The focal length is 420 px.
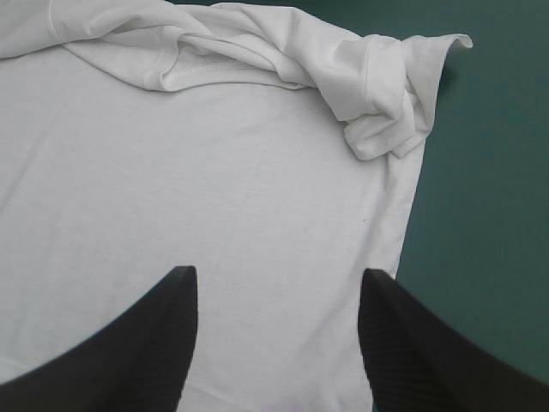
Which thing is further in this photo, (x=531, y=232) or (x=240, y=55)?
(x=240, y=55)

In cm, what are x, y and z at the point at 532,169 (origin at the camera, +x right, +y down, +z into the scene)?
(23.5, -1.5, 38.9)

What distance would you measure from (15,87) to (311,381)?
0.46m

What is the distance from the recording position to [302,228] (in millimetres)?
391

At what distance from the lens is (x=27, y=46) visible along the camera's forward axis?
0.51 m

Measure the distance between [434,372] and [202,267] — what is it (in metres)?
0.34

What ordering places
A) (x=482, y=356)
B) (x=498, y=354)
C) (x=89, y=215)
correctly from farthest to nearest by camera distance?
(x=89, y=215) > (x=498, y=354) > (x=482, y=356)

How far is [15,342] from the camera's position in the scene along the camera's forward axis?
38.6cm

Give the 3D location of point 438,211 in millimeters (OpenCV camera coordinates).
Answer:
(150, 23, 387)

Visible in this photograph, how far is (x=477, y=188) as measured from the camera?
39.0 centimetres

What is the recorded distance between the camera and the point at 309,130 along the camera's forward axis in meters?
0.43

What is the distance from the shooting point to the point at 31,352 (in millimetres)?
383

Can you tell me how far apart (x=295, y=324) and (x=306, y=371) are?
1.48 inches

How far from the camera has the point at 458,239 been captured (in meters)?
0.38

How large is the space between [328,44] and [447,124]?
0.487 ft

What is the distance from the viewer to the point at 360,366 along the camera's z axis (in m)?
0.35

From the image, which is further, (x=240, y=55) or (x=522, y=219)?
(x=240, y=55)

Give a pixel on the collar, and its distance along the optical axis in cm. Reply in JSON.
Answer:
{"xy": [215, 72], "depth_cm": 47.8}
